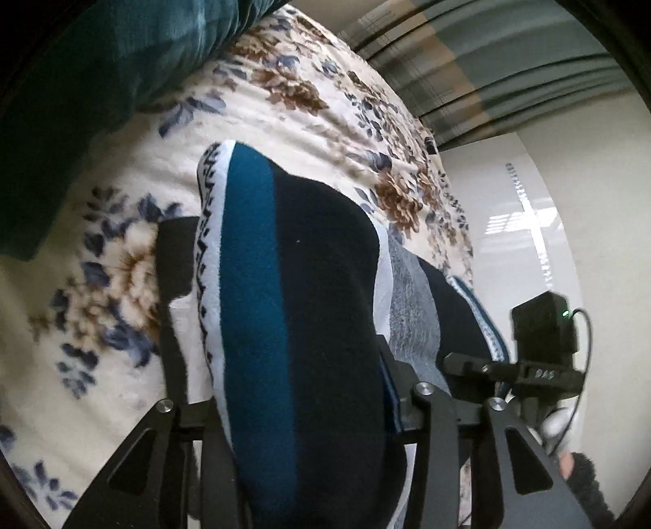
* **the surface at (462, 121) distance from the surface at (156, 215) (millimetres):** 1395
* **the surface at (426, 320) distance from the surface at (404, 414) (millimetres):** 118
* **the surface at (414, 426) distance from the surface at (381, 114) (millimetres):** 681
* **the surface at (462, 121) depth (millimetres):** 982
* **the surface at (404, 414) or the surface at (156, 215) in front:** surface at (404, 414)
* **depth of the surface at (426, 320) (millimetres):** 176
